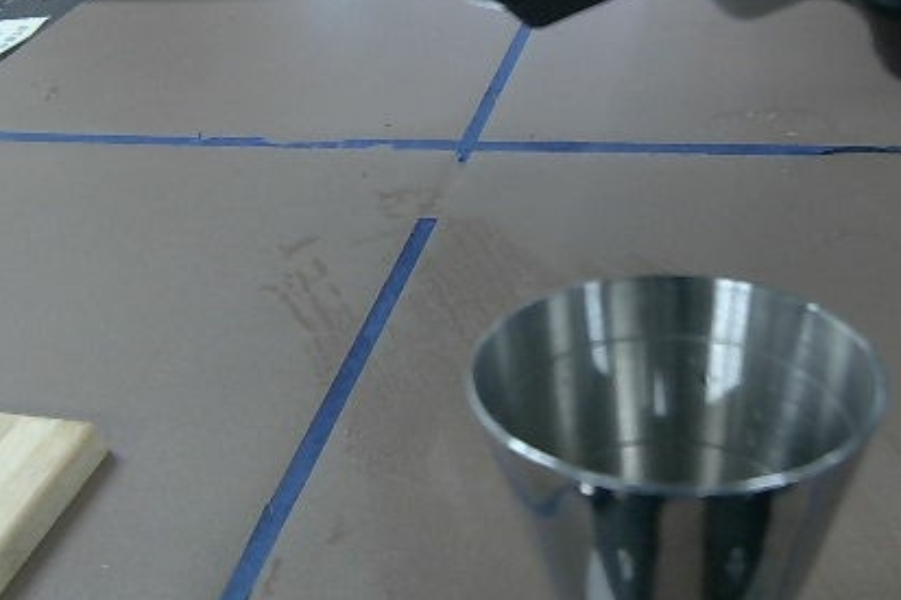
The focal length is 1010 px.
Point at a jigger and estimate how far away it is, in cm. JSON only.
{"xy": [679, 424], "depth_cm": 23.4}
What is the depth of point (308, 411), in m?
0.433
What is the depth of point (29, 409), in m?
0.450
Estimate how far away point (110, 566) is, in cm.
37.6
